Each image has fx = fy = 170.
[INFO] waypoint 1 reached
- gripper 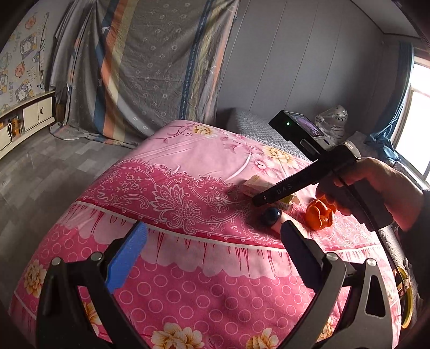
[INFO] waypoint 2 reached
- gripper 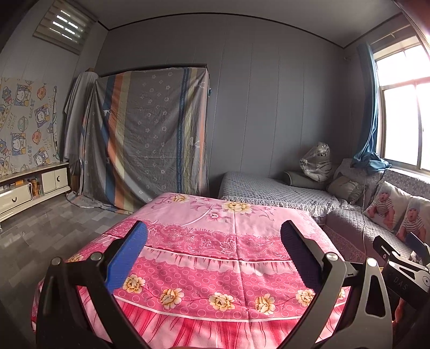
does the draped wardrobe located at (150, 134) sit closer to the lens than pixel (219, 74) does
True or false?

True

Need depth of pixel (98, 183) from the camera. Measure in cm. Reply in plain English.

The depth is 166.5 cm.

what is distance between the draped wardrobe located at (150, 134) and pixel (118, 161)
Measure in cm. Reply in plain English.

About 49.9 cm, straight-line.

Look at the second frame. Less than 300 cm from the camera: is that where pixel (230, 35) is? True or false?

True

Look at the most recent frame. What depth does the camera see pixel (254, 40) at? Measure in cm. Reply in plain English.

I'd estimate 175.1 cm.

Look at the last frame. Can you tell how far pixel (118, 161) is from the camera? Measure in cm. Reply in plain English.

It's roughly 161.8 cm from the lens.

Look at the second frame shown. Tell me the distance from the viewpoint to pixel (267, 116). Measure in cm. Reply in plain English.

Around 197.8 cm.

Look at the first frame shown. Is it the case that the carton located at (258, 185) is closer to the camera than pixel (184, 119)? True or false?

True

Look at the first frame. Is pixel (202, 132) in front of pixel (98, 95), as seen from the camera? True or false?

True

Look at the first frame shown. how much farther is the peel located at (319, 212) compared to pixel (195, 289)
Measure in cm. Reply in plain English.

I'd say 13.3 cm.

